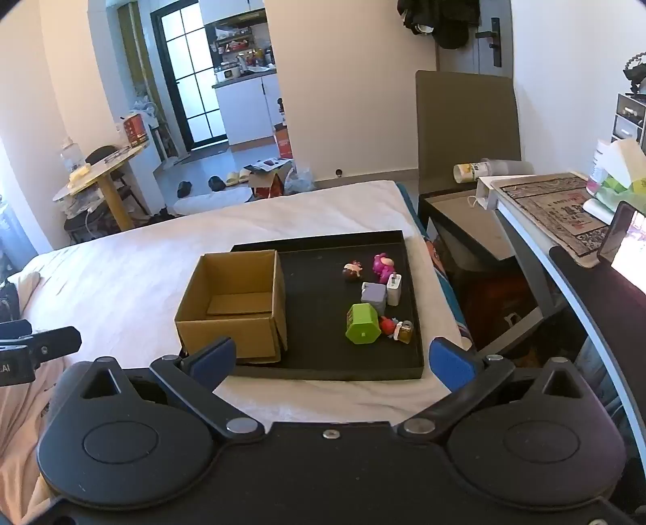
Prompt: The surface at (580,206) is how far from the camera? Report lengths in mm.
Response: 293 mm

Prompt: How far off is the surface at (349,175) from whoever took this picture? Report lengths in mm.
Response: 1690 mm

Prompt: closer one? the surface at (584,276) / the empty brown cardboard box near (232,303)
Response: the surface at (584,276)

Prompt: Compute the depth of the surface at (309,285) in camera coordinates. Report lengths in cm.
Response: 55.8 cm

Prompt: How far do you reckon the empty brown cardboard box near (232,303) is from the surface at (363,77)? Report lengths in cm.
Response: 135.9 cm

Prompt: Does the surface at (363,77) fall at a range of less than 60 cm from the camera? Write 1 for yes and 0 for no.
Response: 0

